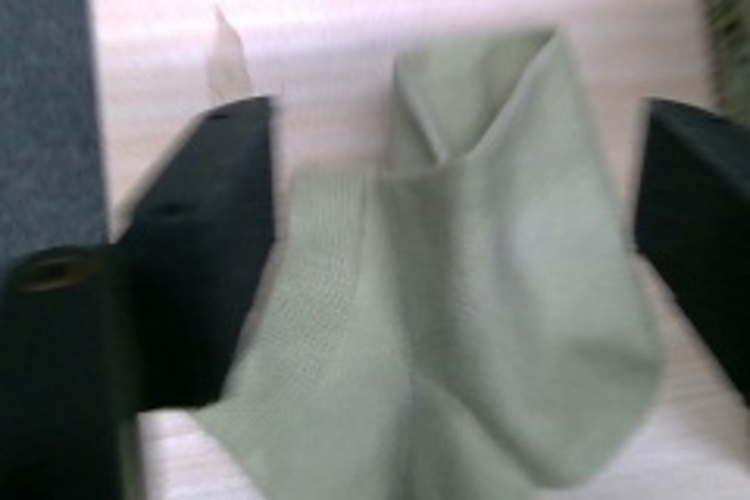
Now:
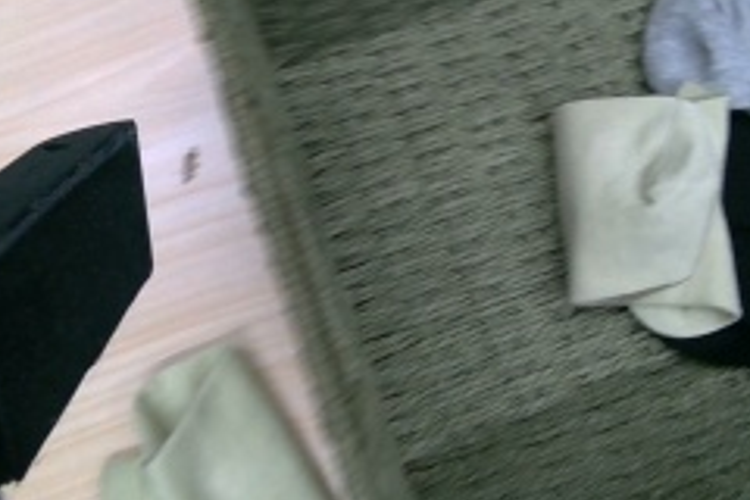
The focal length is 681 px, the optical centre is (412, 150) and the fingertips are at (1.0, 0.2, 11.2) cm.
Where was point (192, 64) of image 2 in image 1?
out of view
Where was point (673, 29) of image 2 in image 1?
out of view
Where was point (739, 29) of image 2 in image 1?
out of view
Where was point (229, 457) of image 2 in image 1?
[544, 201]
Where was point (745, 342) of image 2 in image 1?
out of view
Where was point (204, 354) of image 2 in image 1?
[513, 35]
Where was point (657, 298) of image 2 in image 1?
out of view
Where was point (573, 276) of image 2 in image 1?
out of view
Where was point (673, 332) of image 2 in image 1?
out of view
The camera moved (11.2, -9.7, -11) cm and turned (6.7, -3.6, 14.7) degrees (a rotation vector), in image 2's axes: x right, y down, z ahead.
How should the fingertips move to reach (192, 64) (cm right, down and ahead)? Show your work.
Same point in image 1: out of view, so can't triangulate
Depth ≈ 30.4 cm
Right of the camera = (x - centre x) * depth / focal length = (192 - 412) * 30.4 / 681 = -9.8 cm
Down from the camera = (y - centre y) * depth / focal length = (64 - 150) * 30.4 / 681 = -3.8 cm
From the fingertips = (right, down, depth) - fingertips = (-9.8, -3.8, 30.4) - (1.0, 0.2, 11.2) = (-10.8, -4.0, 19.2) cm
Would closing now pinch that exact spot? no
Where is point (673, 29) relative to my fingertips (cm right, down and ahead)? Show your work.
Same point in image 1: out of view, so can't triangulate
Depth ≈ 28.4 cm
Right of the camera = (x - centre x) * depth / focal length = (673 - 412) * 28.4 / 681 = 10.9 cm
Down from the camera = (y - centre y) * depth / focal length = (29 - 150) * 28.4 / 681 = -5.0 cm
From the fingertips = (right, down, depth) - fingertips = (10.9, -5.0, 28.4) - (1.0, 0.2, 11.2) = (9.9, -5.2, 17.2) cm
Would closing now pinch that exact spot? no
